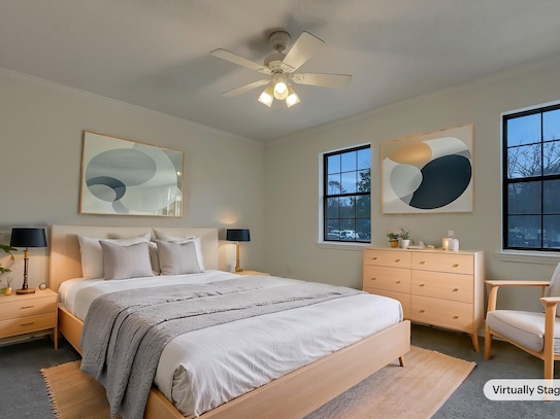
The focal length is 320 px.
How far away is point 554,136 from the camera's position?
3.14m

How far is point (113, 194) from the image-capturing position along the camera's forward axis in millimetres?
3816

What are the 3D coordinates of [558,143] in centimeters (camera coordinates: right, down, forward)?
(265, -63, 311)

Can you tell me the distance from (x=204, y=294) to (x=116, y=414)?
38.7 inches

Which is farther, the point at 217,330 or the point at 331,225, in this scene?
the point at 331,225

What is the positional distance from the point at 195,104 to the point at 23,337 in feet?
10.2

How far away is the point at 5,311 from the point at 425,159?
14.8 ft

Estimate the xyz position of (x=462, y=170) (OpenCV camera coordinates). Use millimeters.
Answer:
(2002, -429, 3552)

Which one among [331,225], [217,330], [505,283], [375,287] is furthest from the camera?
[331,225]

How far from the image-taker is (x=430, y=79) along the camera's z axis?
132 inches

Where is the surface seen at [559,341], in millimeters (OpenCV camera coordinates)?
(1948, 923, 2264)

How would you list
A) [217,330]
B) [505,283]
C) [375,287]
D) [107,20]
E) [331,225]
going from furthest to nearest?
1. [331,225]
2. [375,287]
3. [505,283]
4. [107,20]
5. [217,330]

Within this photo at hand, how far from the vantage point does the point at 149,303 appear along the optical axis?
2.17 metres

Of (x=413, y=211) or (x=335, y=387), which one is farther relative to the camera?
(x=413, y=211)

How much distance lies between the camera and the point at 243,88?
2760 millimetres

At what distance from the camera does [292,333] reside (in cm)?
183

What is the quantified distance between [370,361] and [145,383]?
1515 mm

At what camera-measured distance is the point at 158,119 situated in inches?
168

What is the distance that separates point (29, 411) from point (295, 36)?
3.22 metres

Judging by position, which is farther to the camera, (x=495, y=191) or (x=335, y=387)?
(x=495, y=191)

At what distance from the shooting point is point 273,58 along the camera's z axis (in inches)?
99.0

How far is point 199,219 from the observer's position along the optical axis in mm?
4681

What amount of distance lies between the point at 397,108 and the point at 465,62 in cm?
107
